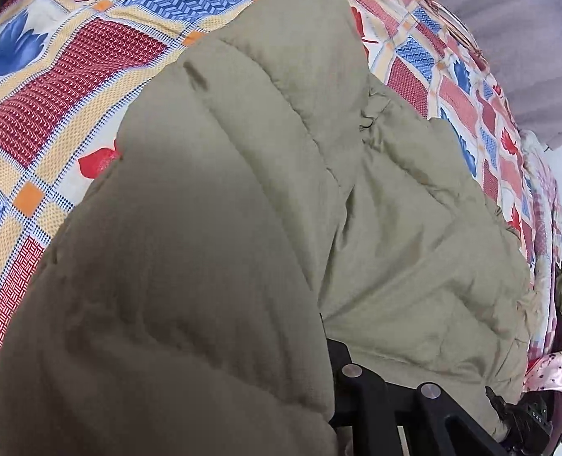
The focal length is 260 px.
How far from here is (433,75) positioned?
1.255 ft

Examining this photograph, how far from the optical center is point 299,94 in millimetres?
135

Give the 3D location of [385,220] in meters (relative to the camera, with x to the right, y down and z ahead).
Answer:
(0.069, -0.006, 0.161)

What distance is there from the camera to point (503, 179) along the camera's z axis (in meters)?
0.46

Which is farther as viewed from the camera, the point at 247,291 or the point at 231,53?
the point at 231,53

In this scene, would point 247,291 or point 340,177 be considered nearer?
point 247,291

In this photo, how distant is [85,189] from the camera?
0.374 ft

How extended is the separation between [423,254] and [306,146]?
107mm

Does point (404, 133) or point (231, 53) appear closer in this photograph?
point (231, 53)

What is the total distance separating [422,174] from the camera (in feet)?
0.58

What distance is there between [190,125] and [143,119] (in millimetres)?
24

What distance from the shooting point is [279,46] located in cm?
12.5

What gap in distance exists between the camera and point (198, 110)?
4.26 inches

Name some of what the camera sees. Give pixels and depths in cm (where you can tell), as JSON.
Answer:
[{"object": "patchwork cover", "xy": [60, 81]}, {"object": "grey curtain", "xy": [537, 35]}, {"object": "large olive quilted jacket", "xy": [413, 238], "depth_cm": 16.0}]

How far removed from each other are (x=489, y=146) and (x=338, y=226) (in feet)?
1.94

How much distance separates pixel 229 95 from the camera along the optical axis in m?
0.12

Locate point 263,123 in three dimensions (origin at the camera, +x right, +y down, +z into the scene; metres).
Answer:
(-0.009, -0.053, 0.121)

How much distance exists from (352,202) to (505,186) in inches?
23.41
